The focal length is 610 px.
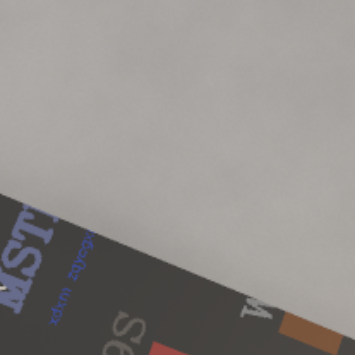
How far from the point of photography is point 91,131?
205 millimetres

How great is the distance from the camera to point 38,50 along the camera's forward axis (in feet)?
0.67

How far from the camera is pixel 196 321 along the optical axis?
0.20 metres

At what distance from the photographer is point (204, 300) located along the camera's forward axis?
7.78 inches

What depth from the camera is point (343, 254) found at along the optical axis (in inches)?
8.75

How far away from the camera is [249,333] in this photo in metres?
0.20

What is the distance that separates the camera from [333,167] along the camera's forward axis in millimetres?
224

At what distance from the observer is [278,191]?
0.22m
